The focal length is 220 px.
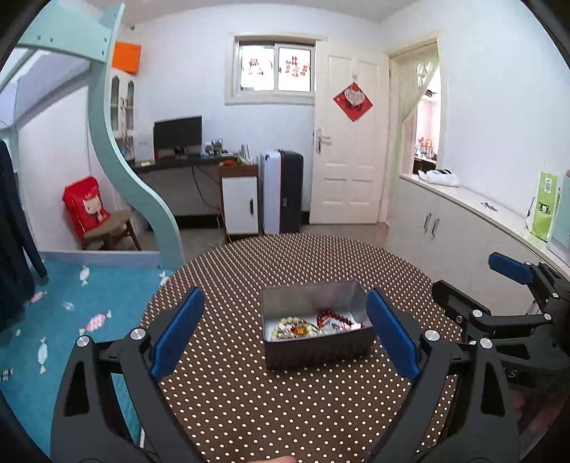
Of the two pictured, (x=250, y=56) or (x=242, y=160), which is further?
(x=250, y=56)

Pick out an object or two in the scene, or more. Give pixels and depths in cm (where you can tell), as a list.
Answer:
- polka-dot counter [249,410]: 18.4 cm
- metal tin [317,321]: 31.5 cm
- blue bed [53,338]

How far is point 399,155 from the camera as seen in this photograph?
2.144 m

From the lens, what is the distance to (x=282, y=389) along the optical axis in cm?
21.4

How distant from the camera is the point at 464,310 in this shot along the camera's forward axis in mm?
96

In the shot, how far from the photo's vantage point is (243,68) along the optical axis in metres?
1.825

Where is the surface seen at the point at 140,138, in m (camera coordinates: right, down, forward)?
(-1.512, -0.952, 1.767)

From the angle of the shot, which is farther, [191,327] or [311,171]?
[311,171]

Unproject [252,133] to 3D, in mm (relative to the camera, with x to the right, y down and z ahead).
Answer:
(-326, -959, 2008)

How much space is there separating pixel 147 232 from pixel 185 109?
4.647 feet

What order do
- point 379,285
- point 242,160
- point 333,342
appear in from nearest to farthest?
point 333,342, point 379,285, point 242,160

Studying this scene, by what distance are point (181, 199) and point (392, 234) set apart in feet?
6.788

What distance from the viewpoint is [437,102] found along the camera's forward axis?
3.257 metres

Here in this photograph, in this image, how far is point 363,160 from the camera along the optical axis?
2155 millimetres

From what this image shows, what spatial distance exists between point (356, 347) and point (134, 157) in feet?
8.213

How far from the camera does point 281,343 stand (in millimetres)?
213

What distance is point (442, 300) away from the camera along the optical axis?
12.2 centimetres

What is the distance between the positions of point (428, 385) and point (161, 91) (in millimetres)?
2521
